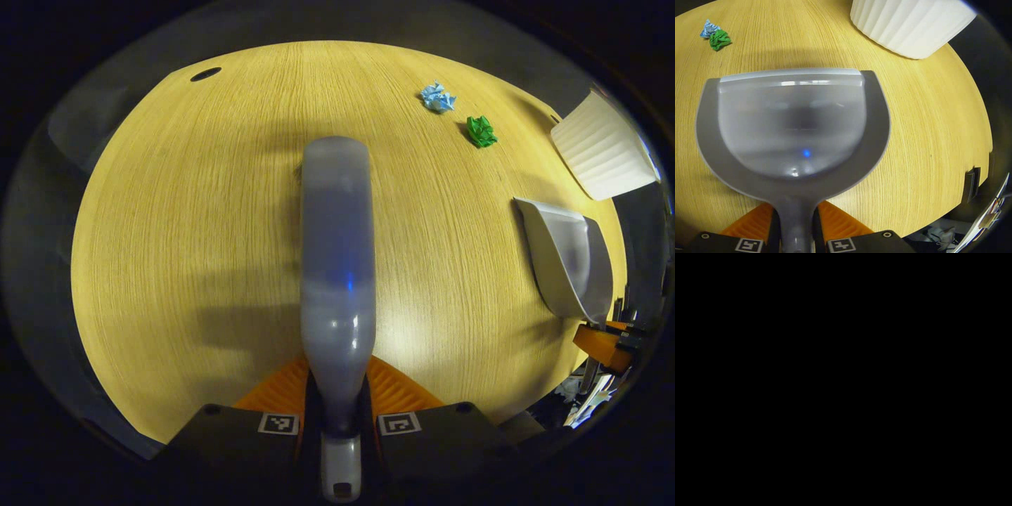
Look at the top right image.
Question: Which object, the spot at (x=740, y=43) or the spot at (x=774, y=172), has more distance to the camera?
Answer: spot at (x=740, y=43)

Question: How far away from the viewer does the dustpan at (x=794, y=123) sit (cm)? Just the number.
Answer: 15.4

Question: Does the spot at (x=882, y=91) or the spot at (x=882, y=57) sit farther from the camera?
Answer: spot at (x=882, y=57)

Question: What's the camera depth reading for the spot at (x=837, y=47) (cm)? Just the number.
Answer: 20.5

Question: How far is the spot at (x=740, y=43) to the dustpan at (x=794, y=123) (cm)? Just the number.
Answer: 17.6

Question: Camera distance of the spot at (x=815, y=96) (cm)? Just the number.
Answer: 16.3

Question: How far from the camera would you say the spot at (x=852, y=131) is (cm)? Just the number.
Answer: 16.8

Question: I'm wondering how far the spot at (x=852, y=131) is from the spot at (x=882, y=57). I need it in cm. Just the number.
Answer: 14.7

